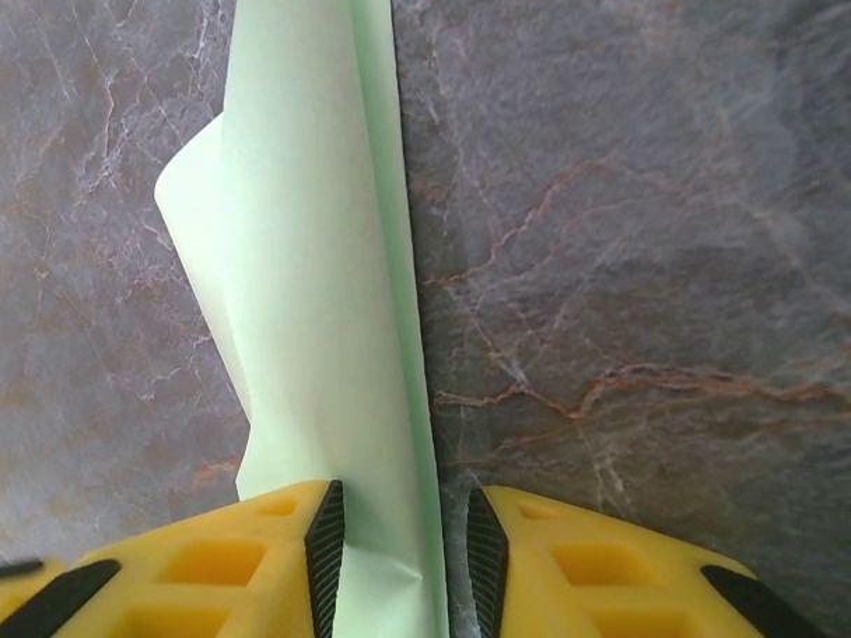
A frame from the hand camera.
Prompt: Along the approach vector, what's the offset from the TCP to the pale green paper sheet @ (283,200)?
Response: 2.8 cm

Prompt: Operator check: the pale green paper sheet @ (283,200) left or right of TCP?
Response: left

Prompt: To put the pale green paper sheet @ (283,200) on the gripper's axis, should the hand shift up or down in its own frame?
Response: up

